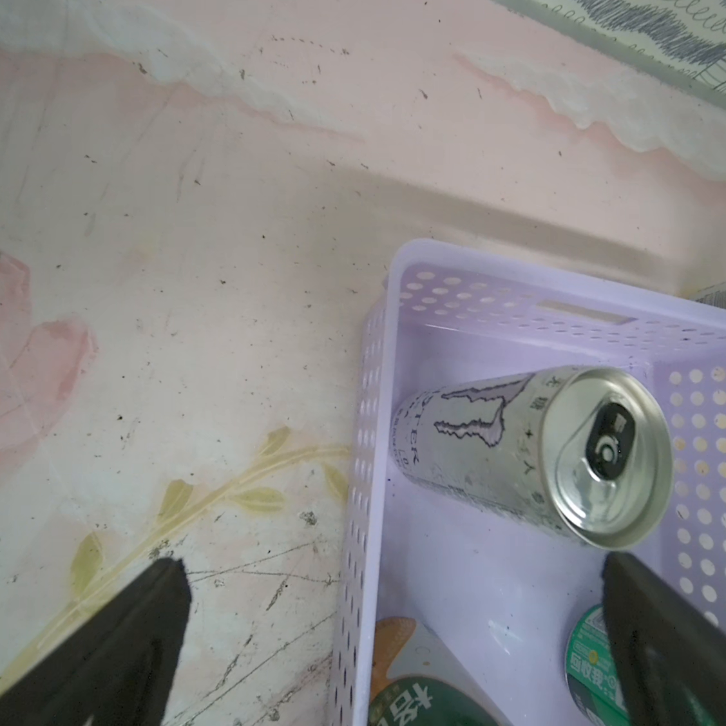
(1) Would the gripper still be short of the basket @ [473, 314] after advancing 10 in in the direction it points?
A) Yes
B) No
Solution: B
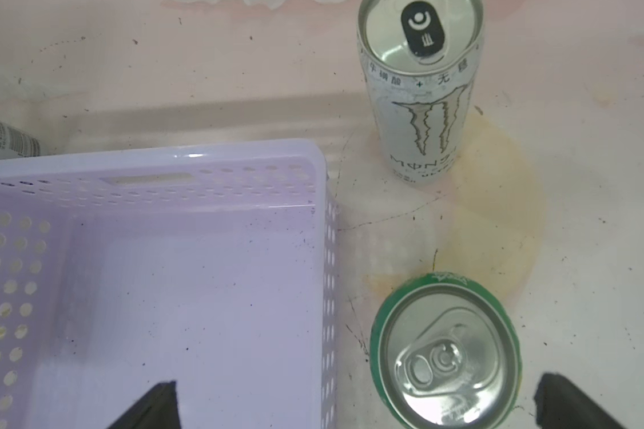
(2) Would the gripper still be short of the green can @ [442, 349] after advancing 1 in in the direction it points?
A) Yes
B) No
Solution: A
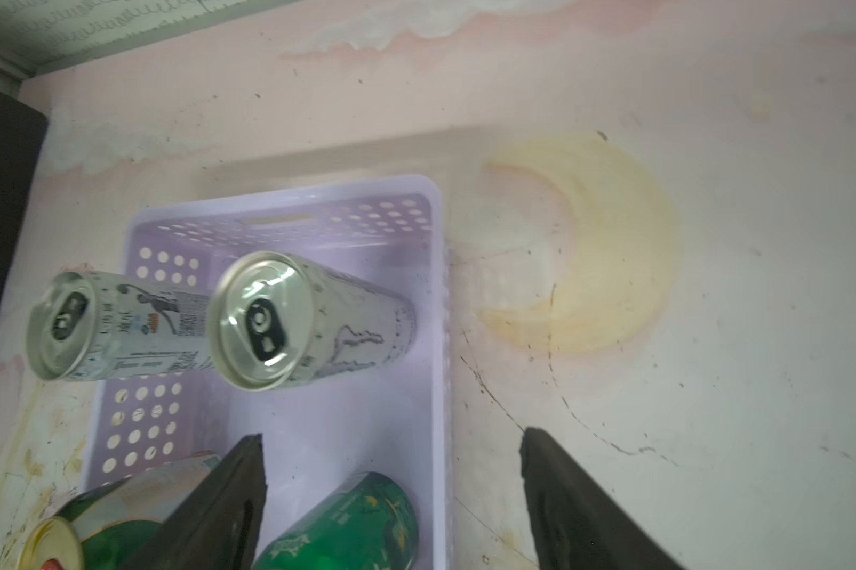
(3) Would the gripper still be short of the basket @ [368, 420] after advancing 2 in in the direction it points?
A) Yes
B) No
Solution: A
